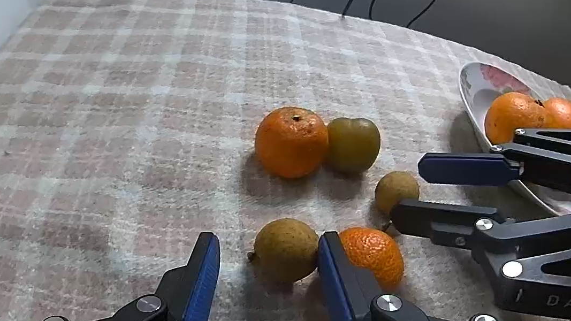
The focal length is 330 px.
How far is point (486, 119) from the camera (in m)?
0.210
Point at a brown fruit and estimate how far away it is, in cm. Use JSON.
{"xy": [282, 250], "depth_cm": 12.3}
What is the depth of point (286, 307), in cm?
13.2
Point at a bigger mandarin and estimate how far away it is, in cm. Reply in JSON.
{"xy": [289, 142], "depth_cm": 16.2}
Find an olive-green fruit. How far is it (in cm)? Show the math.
Position in the image: (354, 145)
Endpoints: (351, 174), (355, 118)
Size in pixels = √((355 - 351)² + (174 - 118)²) = 56 px
Actual size ≈ 3.1 cm
Distance = focal length × actual size / size in pixels = 330 × 3.1 / 56 = 18.3 cm
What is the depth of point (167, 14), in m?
0.266
